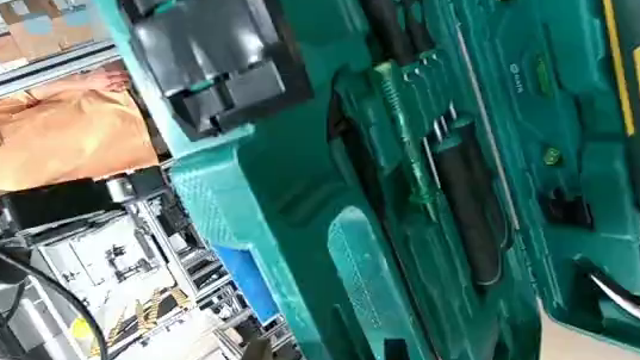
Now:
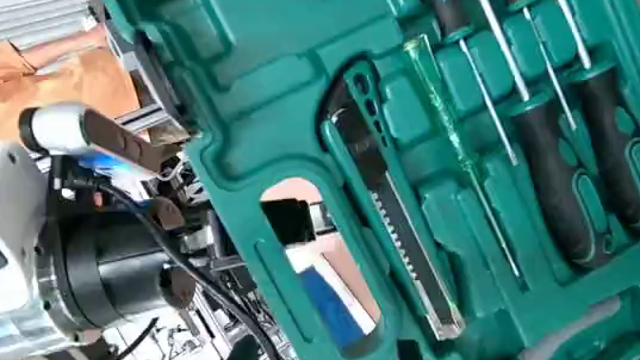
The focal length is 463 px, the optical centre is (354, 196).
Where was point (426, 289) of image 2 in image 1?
moved
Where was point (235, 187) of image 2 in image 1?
moved
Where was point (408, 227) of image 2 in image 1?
moved
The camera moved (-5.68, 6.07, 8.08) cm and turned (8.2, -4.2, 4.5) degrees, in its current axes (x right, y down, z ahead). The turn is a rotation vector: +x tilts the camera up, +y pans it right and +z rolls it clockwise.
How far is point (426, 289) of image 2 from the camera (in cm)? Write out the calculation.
Match in image 1: it moved, so can't triangulate
Depth ≈ 24.2 cm
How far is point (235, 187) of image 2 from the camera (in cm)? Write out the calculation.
Match in image 1: it moved, so can't triangulate
Depth ≈ 21.4 cm
